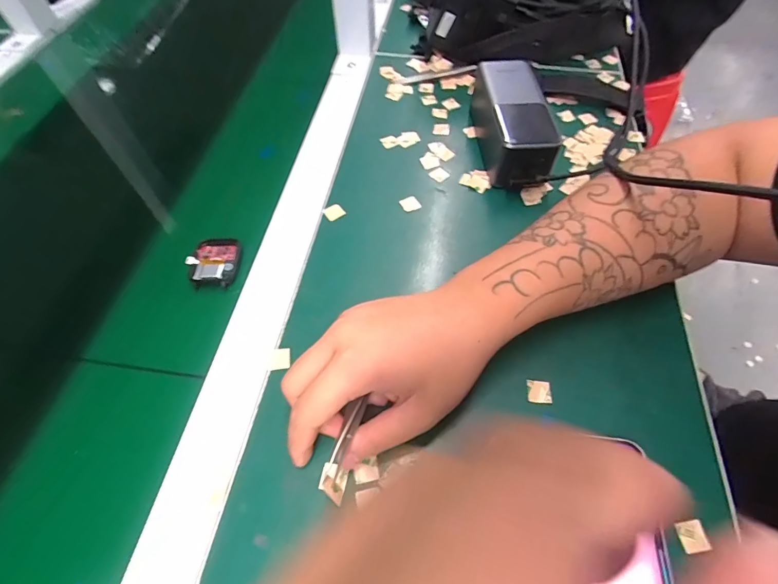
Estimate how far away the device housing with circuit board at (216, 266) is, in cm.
33.4
